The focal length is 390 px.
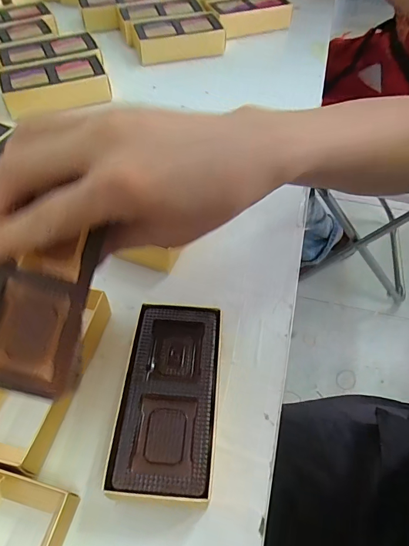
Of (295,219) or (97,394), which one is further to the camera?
(295,219)

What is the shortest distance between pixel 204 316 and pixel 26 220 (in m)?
0.13

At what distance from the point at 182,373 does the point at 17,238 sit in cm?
12.5

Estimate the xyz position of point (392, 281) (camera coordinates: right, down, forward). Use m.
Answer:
(0.522, 0.024, 1.084)

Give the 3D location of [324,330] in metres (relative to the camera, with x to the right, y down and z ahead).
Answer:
(0.351, 0.170, 1.147)

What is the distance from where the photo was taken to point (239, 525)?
219 mm

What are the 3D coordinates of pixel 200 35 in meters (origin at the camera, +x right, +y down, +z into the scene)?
(-0.005, -0.296, 0.489)

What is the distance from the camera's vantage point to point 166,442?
0.723 feet

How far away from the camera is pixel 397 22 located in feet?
2.36

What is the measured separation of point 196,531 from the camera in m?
0.22

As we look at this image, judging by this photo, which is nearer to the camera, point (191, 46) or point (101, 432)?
point (101, 432)

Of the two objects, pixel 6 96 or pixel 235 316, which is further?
pixel 6 96

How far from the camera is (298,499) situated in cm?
33.9

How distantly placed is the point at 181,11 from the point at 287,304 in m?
0.45

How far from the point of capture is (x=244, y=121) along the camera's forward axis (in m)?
0.21

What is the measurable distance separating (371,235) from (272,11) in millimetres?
547

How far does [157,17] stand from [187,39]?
0.235 feet

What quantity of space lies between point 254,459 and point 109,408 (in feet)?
0.33

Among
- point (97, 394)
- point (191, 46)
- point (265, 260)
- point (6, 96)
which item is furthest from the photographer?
point (191, 46)

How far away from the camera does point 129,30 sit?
520 millimetres

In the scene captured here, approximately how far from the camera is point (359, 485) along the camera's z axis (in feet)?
1.10

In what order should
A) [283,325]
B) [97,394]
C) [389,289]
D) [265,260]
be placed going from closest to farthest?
[97,394] → [283,325] → [265,260] → [389,289]

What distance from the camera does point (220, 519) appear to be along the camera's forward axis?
22.1 centimetres
